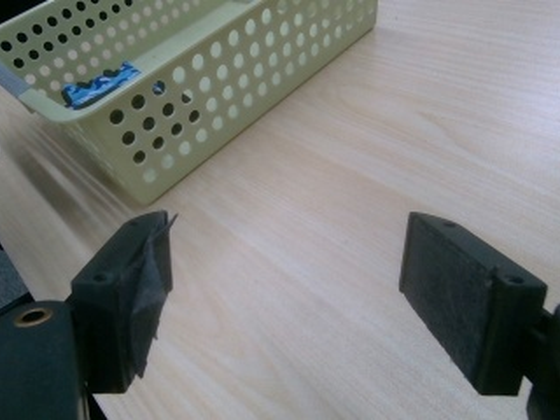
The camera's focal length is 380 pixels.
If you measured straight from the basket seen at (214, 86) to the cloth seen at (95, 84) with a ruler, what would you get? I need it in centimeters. Roughly 14.7 centimeters
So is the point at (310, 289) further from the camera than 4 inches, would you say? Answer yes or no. Yes
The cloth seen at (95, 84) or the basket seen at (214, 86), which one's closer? The basket
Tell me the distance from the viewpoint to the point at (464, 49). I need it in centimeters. Roughly 30.4 centimeters
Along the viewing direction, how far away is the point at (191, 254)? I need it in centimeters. Roughly 22.2 centimeters
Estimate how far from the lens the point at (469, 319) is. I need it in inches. Roughly 3.1 inches
